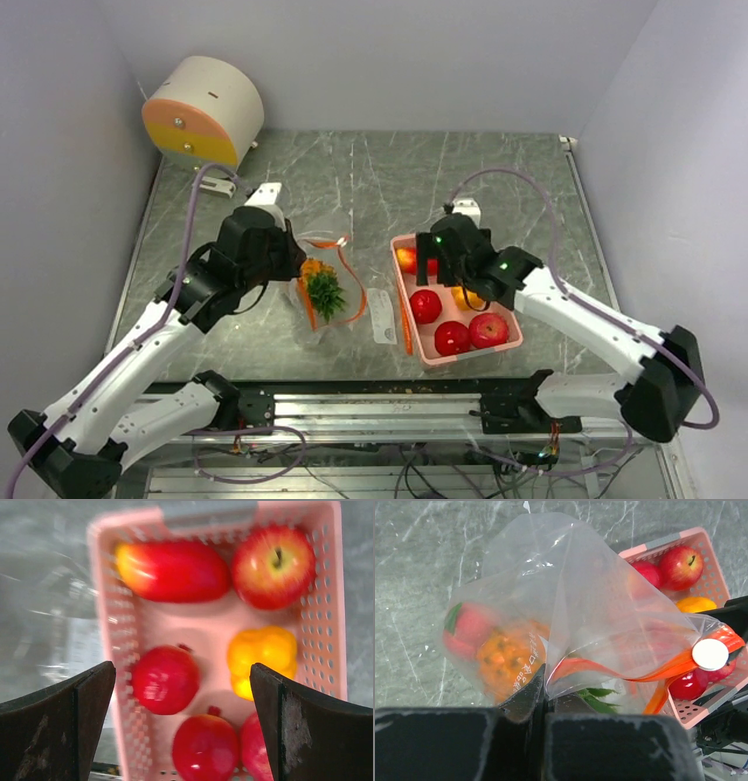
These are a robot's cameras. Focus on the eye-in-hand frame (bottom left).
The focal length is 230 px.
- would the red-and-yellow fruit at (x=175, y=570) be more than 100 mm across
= No
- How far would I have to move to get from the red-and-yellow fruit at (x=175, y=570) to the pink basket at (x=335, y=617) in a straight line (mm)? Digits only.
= 148
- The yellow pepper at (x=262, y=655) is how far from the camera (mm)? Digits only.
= 198
